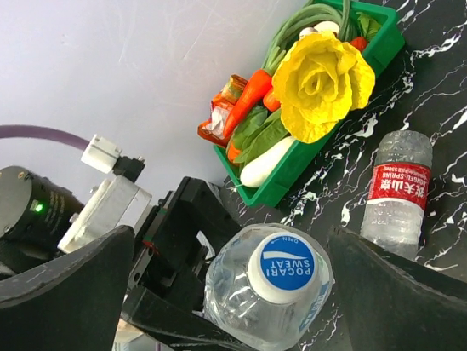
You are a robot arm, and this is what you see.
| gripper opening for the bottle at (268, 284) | 6.3 cm. |
